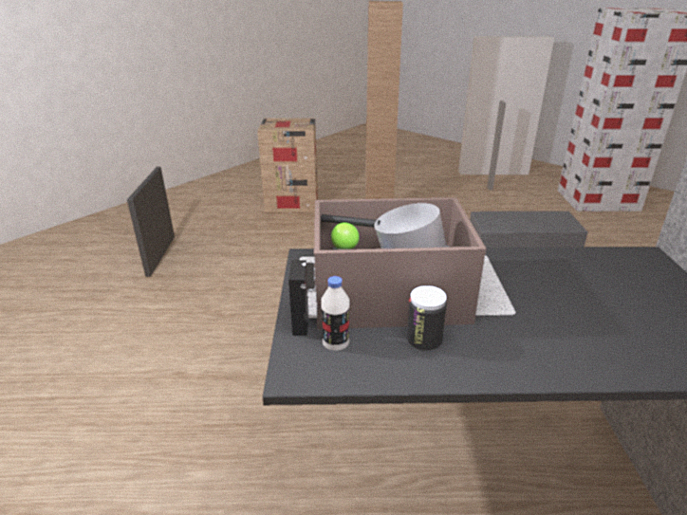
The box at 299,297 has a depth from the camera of 1.19 m.
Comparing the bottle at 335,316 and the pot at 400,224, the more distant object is the pot.
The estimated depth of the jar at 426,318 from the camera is 1.15 m.
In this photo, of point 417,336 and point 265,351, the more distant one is point 265,351.
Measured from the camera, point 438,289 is 1.19 m away.
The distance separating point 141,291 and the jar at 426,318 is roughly 2.06 m.
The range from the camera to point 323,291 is 1.22 m.
